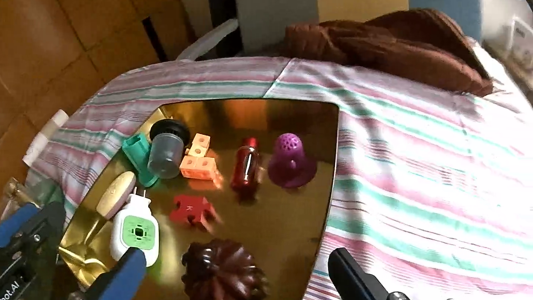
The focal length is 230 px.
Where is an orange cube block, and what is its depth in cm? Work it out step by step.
Pixel: (200, 168)
Edges: (180, 166), (216, 169)
Apparent span = √((216 − 180)² + (169 − 166)²) = 36 px
Real span ≈ 4.4 cm
Depth = focal length × real span / apparent span = 230 × 4.4 / 36 = 28.1 cm
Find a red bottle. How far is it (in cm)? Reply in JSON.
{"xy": [245, 183], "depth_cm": 23.5}
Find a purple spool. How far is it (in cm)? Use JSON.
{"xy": [292, 168], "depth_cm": 23.1}
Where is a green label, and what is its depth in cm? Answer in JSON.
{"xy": [138, 230], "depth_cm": 21.0}
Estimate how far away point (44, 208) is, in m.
0.116
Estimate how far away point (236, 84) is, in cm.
40.6
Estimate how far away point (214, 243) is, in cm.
18.1
